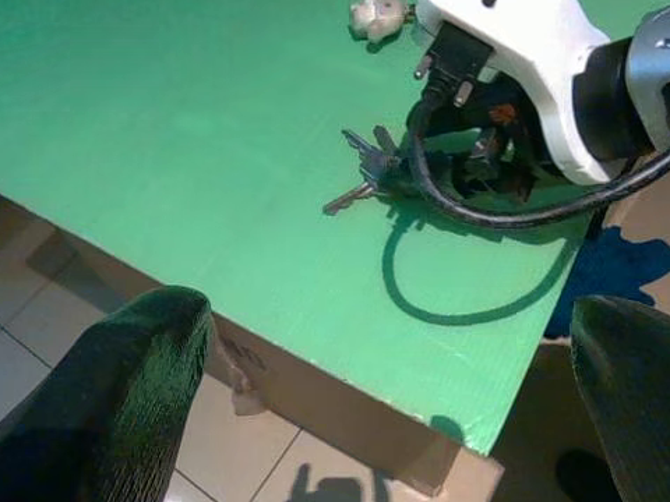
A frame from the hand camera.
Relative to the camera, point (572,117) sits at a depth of 8.1in.
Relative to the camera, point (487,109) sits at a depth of 8.5in.
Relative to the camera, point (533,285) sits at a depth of 10.6in.
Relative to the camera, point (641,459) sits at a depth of 3.0in.
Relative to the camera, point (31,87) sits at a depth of 15.1in.
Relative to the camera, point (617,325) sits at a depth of 3.3in.
